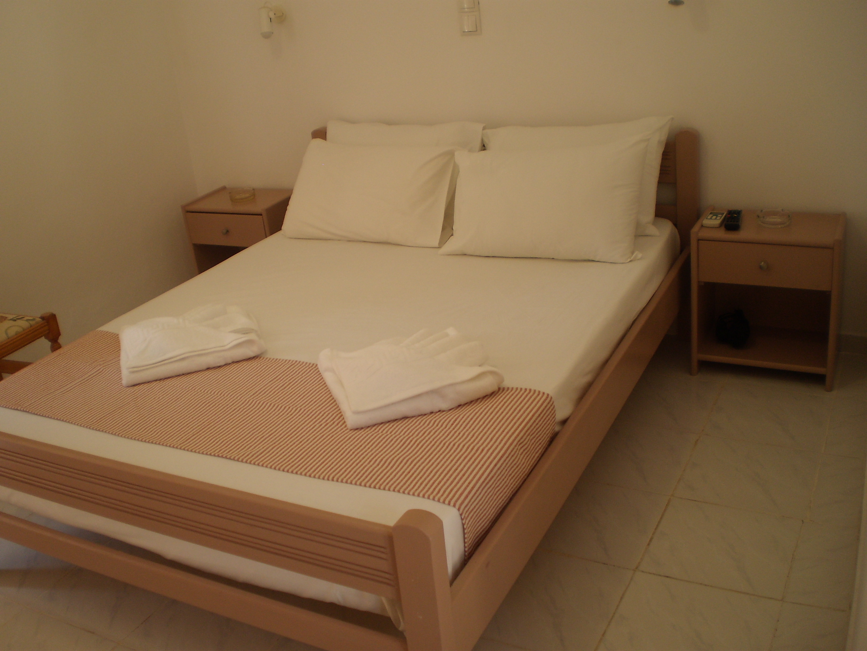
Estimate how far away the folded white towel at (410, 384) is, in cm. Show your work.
Opposite edges: (329, 389), (486, 357)
Real size ≈ 40.0 cm
Size in the image = √((486 − 329)² + (389 − 357)²) = 160 px
Focal length ≈ 900 px
Depth = focal length × real size / size in the image = 900 × 40.0 / 160 = 225.0 cm
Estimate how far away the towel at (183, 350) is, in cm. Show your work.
Opposite edges: (120, 358), (257, 324)
Real size ≈ 40.4 cm
Size in the image = √((257 − 120)² + (358 − 324)²) = 141 px
Depth = focal length × real size / size in the image = 900 × 40.4 / 141 = 257.9 cm
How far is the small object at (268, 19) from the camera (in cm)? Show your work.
Opposite edges: (268, 3), (268, 38)
Real size ≈ 13.7 cm
Size in the image = 38 − 3 = 35 px
Depth = focal length × real size / size in the image = 900 × 13.7 / 35 = 352.3 cm
